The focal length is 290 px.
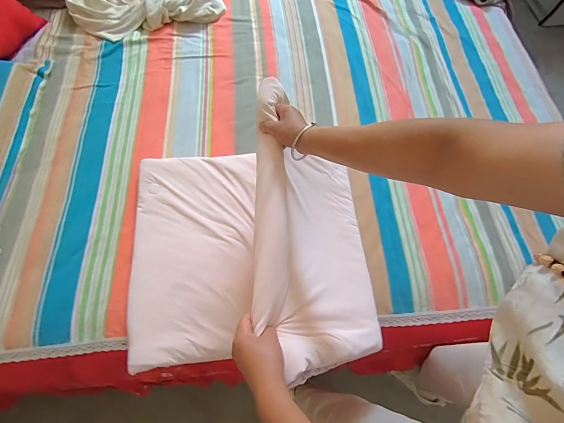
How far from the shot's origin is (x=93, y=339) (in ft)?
2.321

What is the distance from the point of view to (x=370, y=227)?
801 millimetres

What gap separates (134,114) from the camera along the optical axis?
962 mm

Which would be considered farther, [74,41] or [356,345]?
[74,41]

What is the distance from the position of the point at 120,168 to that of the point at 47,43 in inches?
23.73

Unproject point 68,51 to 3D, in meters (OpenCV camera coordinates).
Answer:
(-0.757, -0.568, 1.036)

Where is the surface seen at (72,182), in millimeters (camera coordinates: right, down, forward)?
(-610, -83, 849)

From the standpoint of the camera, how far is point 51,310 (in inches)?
28.71

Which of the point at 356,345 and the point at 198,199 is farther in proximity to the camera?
the point at 198,199

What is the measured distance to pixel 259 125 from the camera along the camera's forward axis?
0.562 meters

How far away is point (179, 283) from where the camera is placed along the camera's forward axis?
712mm

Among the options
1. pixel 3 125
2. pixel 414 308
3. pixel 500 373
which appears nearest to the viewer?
pixel 500 373

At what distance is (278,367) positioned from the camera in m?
0.394

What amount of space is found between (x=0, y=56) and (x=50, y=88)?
16.2 cm

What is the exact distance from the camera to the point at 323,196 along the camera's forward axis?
2.325 ft

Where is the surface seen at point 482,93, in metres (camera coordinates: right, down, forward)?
(0.691, -0.407, 1.004)

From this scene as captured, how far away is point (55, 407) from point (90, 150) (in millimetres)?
938

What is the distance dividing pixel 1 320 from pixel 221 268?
21.57 inches

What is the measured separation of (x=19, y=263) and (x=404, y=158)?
95.0 cm

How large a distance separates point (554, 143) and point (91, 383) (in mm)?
1039

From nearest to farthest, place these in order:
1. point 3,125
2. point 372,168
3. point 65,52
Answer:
point 372,168
point 3,125
point 65,52

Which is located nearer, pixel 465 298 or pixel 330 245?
pixel 330 245

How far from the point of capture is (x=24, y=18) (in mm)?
1033
